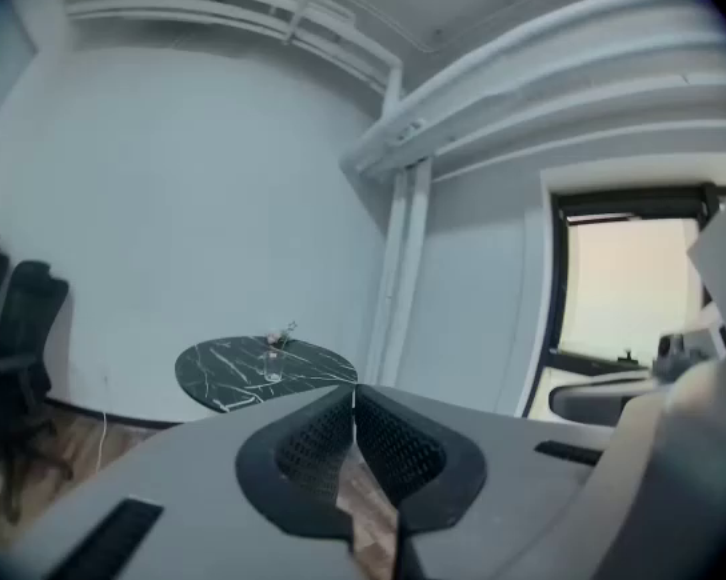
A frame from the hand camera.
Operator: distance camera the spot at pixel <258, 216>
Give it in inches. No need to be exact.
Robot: about 45in
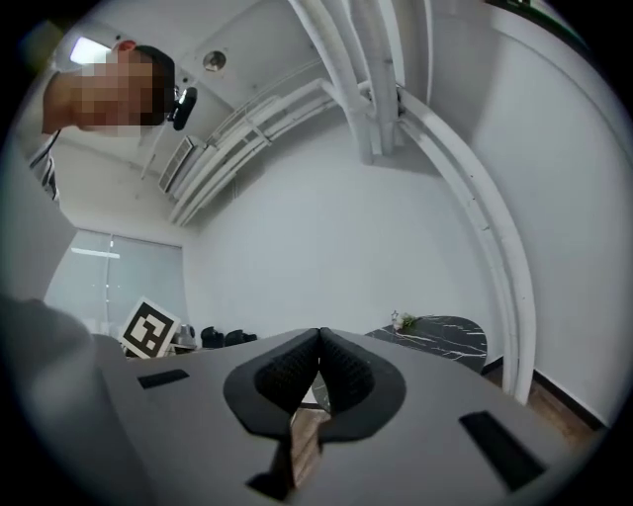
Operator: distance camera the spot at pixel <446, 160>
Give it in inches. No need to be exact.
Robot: about 24in
